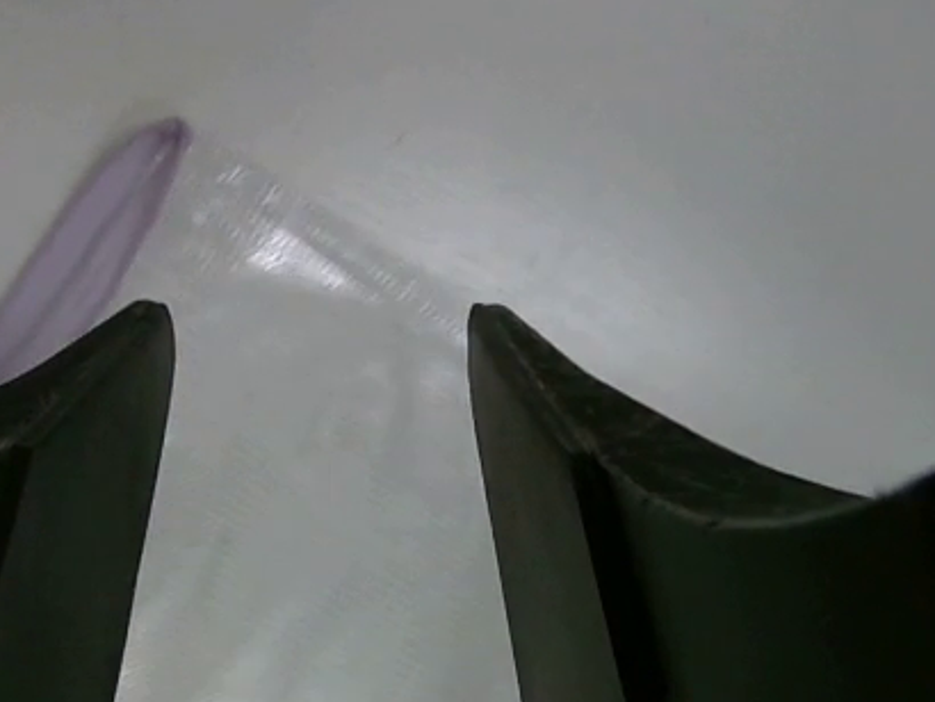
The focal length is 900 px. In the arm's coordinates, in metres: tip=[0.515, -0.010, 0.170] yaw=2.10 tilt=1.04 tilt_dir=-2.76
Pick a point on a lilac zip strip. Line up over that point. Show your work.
Lilac zip strip: pixel (60, 299)
Where the gripper would land: (224, 329)
Gap right in the picture ≈ -0.051 m
Gap up in the picture ≈ 0.009 m
Picture right, in the arm's axes = (cos(yaw), sin(yaw)) = (cos(2.10), sin(2.10)) = (-0.505, 0.863)
Picture up, in the arm's axes = (-sin(yaw), cos(yaw)) = (-0.863, -0.505)
Move = gap right × picture right + gap up × picture up = -0.051 × (-0.505, 0.863) + 0.009 × (-0.863, -0.505) = (0.018, -0.049) m
Target = tip + move = (0.515, -0.010) + (0.018, -0.049) = (0.533, -0.059) m
Distance to move = √(0.018² + (-0.049)²) = 0.052 m
Lined up before the move (within 0.02 m)? 0.052 ≥ 0.02, so no
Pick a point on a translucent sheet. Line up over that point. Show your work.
Translucent sheet: pixel (318, 607)
Where the gripper would land: (224, 329)
Gap right in the picture ≈ 0.032 m
Gap up in the picture ≈ -0.090 m
Picture right, in the arm's axes = (cos(yaw), sin(yaw)) = (cos(2.10), sin(2.10)) = (-0.505, 0.863)
Picture up, in the arm's axes = (-sin(yaw), cos(yaw)) = (-0.863, -0.505)
Move = gap right × picture right + gap up × picture up = 0.032 × (-0.505, 0.863) + (-0.090) × (-0.863, -0.505) = (0.062, 0.073) m
Target = tip + move = (0.515, -0.010) + (0.062, 0.073) = (0.577, 0.063) m
Distance to move = √(0.062² + 0.073²) = 0.096 m
Lined up before the move (within 0.02 m)? 0.096 ≥ 0.02, so no
